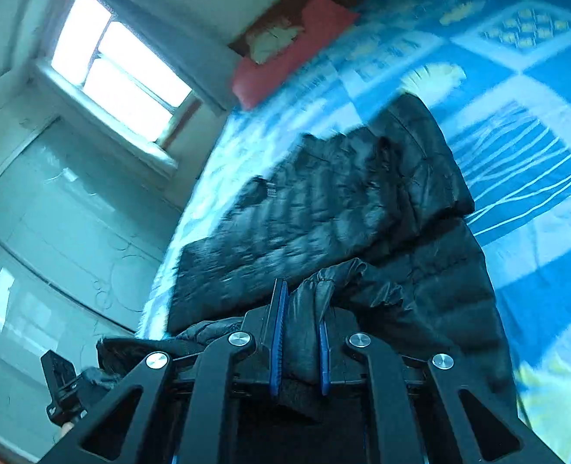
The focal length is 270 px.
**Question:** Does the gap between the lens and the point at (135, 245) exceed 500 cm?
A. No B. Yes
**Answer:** A. No

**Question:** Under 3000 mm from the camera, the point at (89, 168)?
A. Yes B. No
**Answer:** A. Yes

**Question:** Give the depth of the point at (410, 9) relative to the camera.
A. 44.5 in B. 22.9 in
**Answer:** B. 22.9 in

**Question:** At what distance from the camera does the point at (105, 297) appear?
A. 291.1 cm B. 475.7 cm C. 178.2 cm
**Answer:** C. 178.2 cm

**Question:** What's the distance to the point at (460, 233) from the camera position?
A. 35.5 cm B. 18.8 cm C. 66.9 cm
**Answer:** B. 18.8 cm

